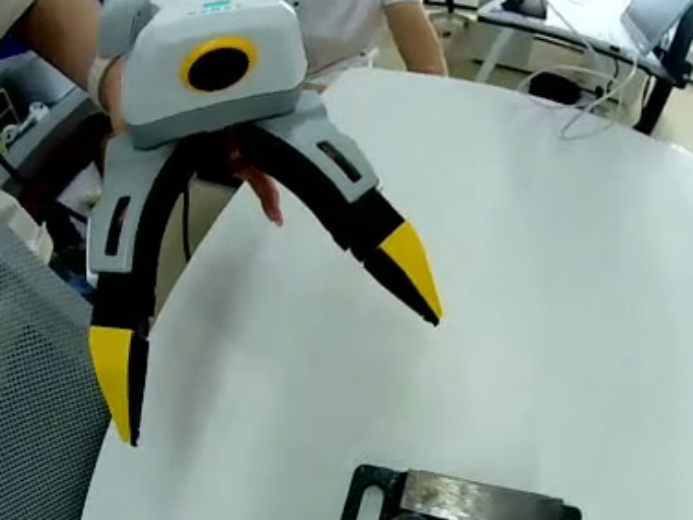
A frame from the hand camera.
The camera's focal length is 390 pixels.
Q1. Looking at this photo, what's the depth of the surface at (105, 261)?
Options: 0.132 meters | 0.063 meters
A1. 0.132 meters

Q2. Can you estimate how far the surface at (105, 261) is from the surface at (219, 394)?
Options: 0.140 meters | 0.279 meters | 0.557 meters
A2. 0.140 meters

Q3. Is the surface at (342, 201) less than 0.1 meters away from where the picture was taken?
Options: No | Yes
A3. No

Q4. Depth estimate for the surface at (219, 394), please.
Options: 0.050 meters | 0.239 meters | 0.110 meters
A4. 0.239 meters

